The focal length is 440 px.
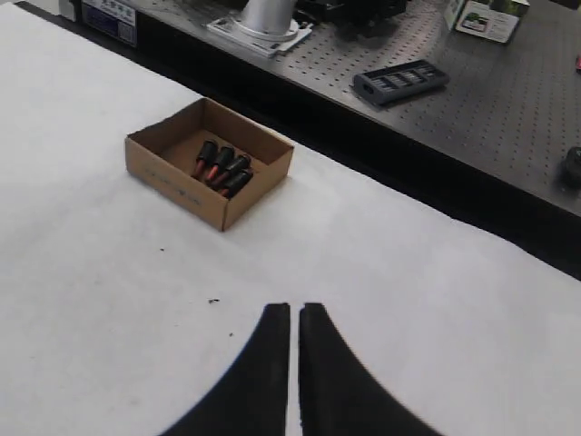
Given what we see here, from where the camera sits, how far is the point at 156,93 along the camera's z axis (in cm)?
65.9

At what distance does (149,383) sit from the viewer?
379mm

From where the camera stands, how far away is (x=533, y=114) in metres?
0.78

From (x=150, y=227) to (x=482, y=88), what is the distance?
2.076 ft

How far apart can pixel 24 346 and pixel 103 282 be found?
0.08m

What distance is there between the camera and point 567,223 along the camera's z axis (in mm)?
611

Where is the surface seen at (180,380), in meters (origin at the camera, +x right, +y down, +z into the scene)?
(-0.099, 0.157, 0.387)

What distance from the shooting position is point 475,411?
0.43 m

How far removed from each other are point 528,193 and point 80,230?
0.57 metres

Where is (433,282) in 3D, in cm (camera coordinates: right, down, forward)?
(16.5, 10.0, 53.0)

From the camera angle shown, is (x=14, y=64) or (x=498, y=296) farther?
(x=14, y=64)

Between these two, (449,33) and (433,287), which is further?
(449,33)

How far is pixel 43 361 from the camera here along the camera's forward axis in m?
0.37

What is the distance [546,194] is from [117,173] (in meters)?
0.57

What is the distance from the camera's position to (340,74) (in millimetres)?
725

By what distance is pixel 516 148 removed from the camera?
2.255 feet

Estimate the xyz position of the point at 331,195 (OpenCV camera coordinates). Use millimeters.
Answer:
(50, -3, 593)

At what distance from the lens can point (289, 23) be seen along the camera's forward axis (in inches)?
29.61

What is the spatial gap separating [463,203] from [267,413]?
25.77 inches

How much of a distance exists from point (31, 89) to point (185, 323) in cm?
40.4

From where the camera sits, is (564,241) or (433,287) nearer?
(433,287)

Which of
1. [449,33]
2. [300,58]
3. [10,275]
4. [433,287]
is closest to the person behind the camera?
[10,275]

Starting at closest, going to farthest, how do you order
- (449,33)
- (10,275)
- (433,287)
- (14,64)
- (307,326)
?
(307,326) < (10,275) < (433,287) < (14,64) < (449,33)
